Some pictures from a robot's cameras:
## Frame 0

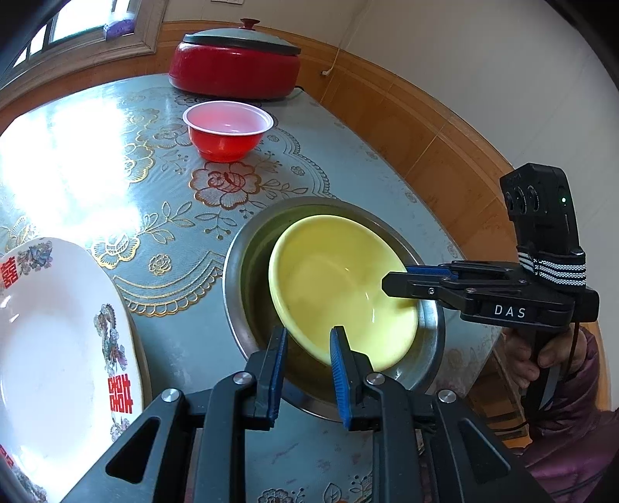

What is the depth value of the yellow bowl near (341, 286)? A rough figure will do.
It's about 170 mm away.
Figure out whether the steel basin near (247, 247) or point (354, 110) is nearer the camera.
I'd say the steel basin near (247, 247).
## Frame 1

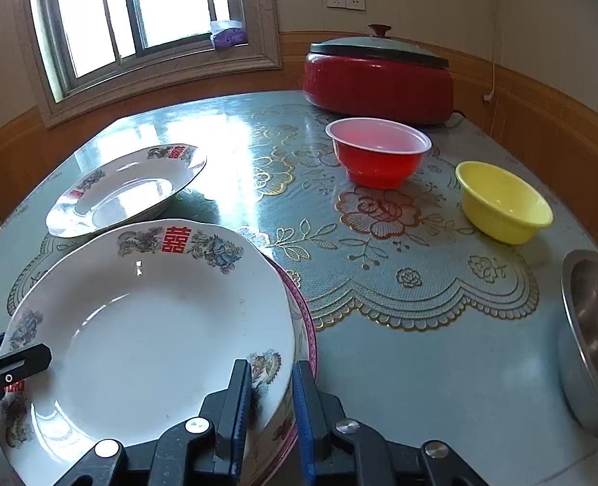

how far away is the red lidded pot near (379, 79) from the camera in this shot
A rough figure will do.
Its depth is about 463 mm.
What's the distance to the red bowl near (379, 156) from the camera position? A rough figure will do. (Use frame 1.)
Its depth is about 281 mm.
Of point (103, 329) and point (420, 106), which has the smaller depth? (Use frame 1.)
Point (103, 329) is closer to the camera.
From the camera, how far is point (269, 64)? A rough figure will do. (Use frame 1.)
It's about 1197 mm away.
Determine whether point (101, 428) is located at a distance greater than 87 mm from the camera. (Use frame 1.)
yes
